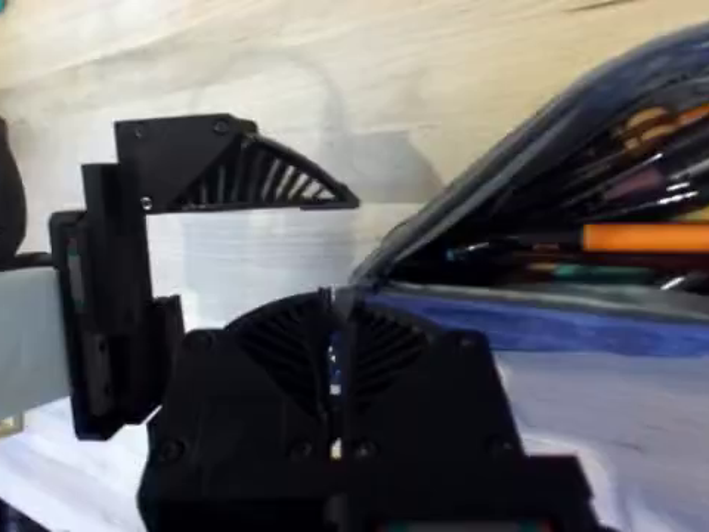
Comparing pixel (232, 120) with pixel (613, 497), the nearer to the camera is pixel (232, 120).
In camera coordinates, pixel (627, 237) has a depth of 226 mm.
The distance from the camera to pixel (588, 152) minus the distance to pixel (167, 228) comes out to -211 mm.
